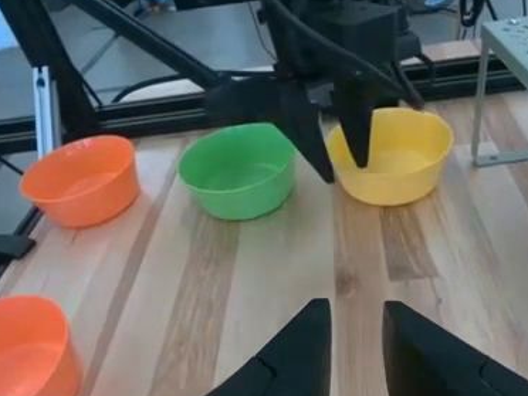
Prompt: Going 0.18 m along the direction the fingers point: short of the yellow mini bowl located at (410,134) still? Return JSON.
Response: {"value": true}

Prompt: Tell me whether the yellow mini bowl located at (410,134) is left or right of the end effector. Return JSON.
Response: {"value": "right"}

